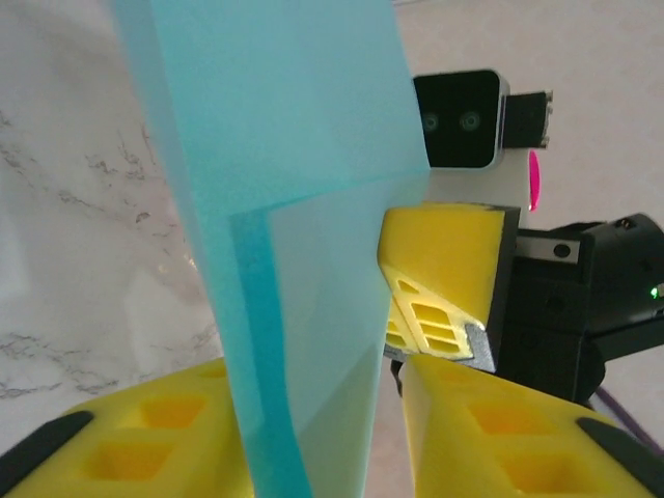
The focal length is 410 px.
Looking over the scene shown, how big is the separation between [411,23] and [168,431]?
76.4cm

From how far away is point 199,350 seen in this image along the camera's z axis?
331 millimetres

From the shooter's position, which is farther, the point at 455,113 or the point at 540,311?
the point at 455,113

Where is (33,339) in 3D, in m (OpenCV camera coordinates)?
(-0.144, 0.045, 0.195)

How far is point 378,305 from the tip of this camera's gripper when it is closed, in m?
0.020

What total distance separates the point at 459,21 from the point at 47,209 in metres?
0.679

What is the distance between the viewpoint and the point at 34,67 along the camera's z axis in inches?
7.96

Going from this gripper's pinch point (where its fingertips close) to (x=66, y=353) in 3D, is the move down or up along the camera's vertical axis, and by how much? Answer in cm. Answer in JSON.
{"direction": "down", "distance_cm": 2.6}

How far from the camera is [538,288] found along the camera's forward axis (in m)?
0.158

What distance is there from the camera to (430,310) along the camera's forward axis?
11.8 cm

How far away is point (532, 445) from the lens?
0.186 feet

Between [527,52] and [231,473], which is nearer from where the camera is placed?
[231,473]

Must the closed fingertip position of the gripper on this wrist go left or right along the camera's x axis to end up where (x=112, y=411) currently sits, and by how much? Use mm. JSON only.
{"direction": "left", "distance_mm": 36}

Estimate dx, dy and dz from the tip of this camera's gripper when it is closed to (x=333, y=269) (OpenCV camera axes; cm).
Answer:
(0.0, -2.5, -1.3)

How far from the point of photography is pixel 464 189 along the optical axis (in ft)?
0.610

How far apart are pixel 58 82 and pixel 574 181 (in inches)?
26.00

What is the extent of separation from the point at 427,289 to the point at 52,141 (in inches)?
8.29

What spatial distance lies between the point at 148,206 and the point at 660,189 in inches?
26.80

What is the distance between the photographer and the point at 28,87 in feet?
0.652

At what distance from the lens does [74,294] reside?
218mm

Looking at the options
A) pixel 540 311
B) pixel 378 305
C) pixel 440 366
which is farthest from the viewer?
pixel 540 311

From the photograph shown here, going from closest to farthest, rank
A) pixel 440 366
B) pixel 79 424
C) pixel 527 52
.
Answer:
pixel 79 424, pixel 440 366, pixel 527 52

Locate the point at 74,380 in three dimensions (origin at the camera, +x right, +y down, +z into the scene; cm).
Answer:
(-13.8, 7.1, 21.6)

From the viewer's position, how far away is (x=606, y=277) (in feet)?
0.681

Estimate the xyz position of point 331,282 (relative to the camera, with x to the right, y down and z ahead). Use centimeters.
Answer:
(0.0, 0.7, 8.1)

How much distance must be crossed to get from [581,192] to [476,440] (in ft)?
2.223

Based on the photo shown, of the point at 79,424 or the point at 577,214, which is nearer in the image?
the point at 79,424
